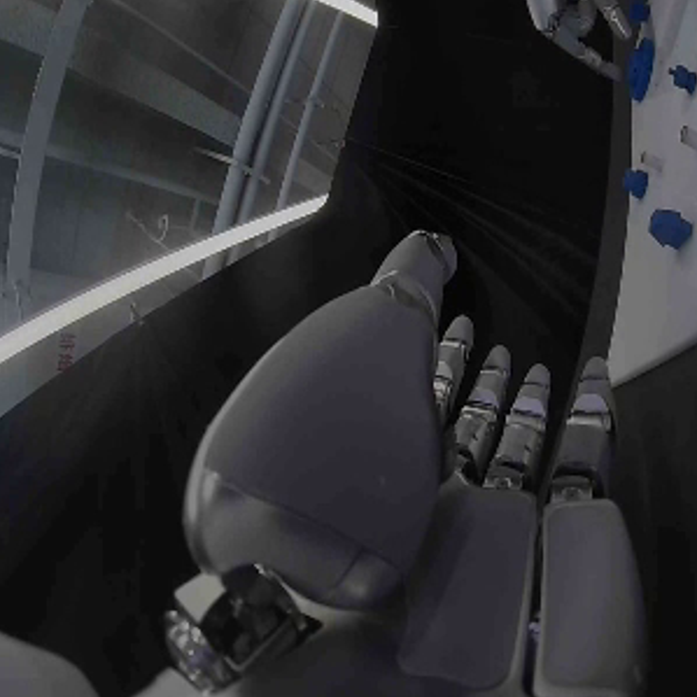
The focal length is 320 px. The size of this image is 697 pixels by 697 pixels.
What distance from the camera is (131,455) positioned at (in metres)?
0.588

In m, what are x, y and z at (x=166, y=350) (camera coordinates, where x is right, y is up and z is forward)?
(-0.498, -0.021, 0.810)

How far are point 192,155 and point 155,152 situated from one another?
1.020 feet

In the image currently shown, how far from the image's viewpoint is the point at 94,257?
78.50 inches

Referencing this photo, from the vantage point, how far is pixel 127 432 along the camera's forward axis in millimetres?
622

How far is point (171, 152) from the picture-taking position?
6.622ft

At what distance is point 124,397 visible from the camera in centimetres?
68.2

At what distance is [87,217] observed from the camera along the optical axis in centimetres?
182.0

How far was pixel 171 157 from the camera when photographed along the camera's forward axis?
6.668 feet

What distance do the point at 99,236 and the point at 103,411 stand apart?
2.003m

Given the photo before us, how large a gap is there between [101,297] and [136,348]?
2.359ft

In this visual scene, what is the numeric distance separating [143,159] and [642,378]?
2653 millimetres

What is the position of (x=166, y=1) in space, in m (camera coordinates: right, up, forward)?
(-1.372, 1.891, 1.497)

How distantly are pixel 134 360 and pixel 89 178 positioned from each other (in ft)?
5.959

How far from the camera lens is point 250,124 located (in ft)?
7.030

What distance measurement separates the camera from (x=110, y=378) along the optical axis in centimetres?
71.2

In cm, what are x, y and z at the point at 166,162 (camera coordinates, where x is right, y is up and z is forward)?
(-140.5, 106.4, 202.7)
